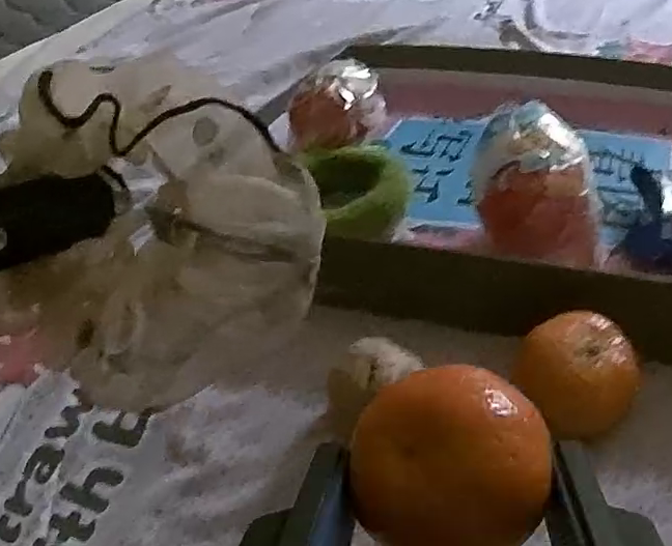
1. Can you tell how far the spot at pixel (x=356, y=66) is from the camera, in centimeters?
34.7 centimeters
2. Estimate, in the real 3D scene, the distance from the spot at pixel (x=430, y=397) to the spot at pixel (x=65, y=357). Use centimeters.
9.5 centimeters
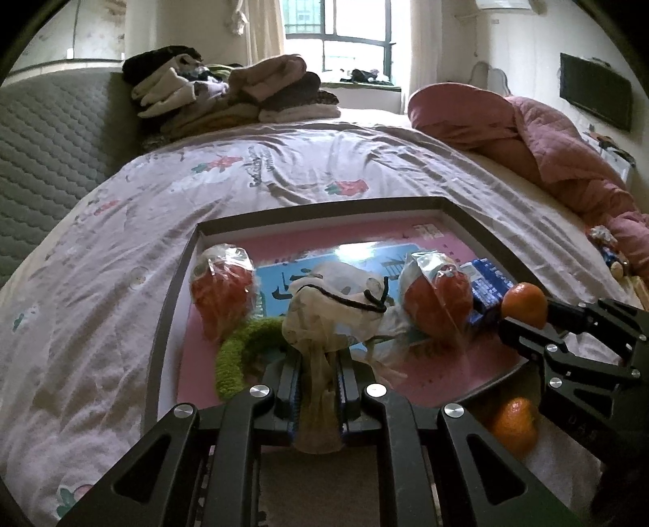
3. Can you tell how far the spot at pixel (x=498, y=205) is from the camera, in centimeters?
34.2 centimeters
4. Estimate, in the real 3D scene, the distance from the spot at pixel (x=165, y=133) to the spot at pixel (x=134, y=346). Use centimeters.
118.8 centimeters
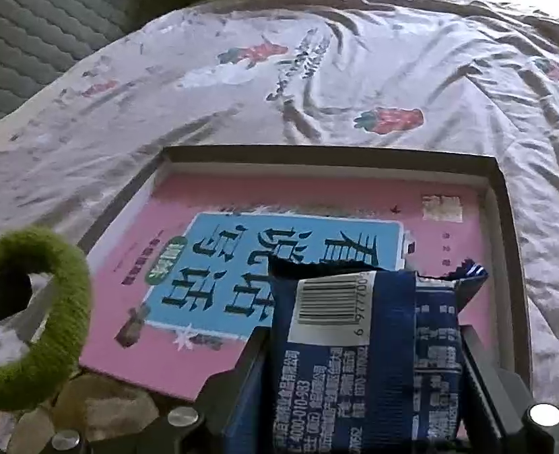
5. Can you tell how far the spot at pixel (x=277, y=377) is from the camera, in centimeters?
9.9 centimeters
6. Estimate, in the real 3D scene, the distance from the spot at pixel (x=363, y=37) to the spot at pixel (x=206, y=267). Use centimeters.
48.1 centimeters
